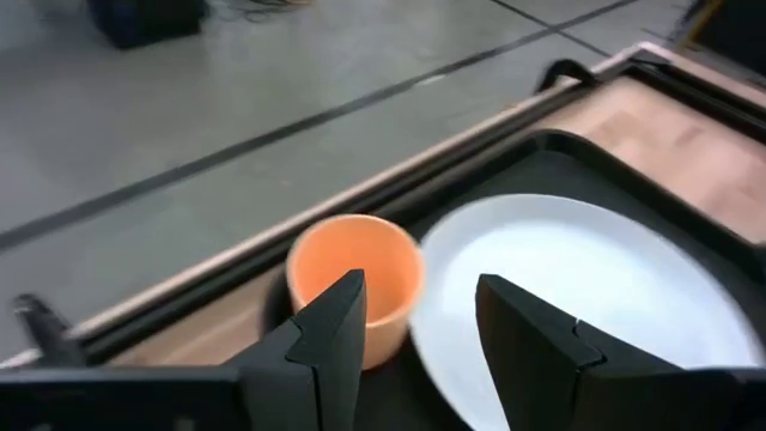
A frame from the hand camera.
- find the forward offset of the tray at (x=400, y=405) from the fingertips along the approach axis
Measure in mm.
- 121 mm
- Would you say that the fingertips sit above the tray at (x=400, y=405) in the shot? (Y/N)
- Y
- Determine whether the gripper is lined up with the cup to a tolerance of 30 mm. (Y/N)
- N
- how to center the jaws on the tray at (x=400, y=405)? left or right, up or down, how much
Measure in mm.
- 1 mm left / 167 mm down
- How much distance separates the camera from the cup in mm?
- 279 mm
